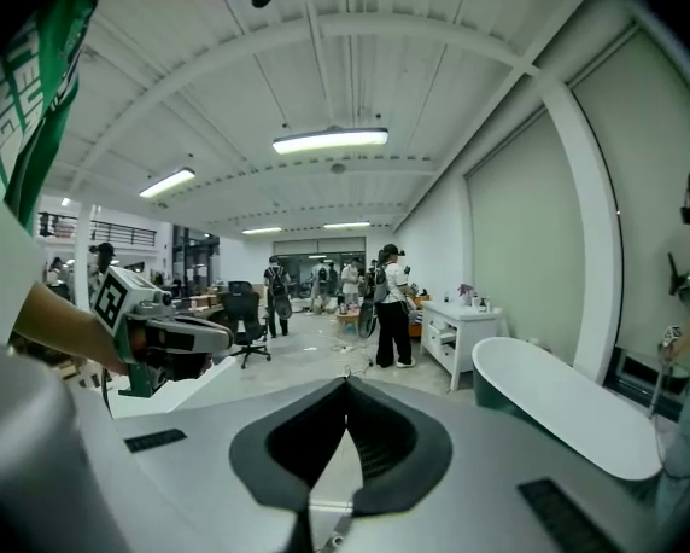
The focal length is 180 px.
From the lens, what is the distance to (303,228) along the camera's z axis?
478.5 centimetres

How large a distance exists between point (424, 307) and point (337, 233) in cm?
318.5

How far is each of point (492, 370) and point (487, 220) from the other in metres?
1.733

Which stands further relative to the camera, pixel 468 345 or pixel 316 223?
pixel 316 223

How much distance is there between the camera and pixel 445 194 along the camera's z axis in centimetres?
250.6

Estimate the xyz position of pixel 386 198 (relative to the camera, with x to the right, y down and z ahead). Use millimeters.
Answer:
(933, -1775, 3940)

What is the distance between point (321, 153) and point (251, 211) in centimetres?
285.1

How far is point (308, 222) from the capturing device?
464.0cm

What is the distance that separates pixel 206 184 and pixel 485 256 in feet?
14.569

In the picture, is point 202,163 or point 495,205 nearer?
point 495,205

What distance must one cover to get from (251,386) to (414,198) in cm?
422.3

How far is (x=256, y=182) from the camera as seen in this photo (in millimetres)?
2647

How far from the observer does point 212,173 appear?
2.370 metres

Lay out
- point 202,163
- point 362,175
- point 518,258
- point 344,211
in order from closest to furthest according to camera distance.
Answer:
point 518,258 < point 202,163 < point 362,175 < point 344,211

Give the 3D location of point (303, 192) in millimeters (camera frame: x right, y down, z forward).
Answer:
(-848, -1717, 3535)

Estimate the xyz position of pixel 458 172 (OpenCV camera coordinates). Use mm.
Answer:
(1546, -1458, 2092)

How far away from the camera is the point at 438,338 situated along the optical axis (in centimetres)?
157.7

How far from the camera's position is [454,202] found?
2.278 meters

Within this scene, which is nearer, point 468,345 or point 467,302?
point 468,345

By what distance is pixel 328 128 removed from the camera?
155.4cm

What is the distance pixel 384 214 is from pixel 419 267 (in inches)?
62.43

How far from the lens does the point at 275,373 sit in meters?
1.970

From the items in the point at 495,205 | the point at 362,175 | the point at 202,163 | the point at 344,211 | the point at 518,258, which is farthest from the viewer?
the point at 344,211
